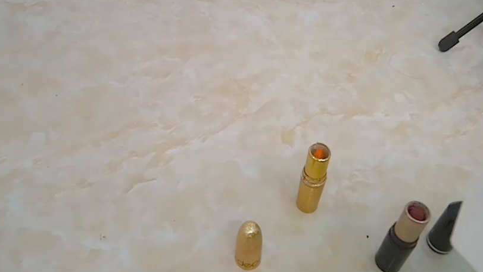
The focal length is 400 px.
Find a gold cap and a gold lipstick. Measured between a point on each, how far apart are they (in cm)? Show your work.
Gold cap: at (249, 238), depth ≈ 26.7 cm
Gold lipstick: at (312, 179), depth ≈ 29.4 cm
Difference in the image plane ≈ 5.9 cm
Depth difference = 29.4 - 26.7 = 2.7 cm
Distance = sqrt(difference in the image plane^2 + depth difference^2) = sqrt(5.9^2 + 2.7^2) = 6.5 cm
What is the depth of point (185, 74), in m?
0.41
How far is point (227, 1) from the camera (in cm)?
50.2
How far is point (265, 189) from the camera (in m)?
0.33
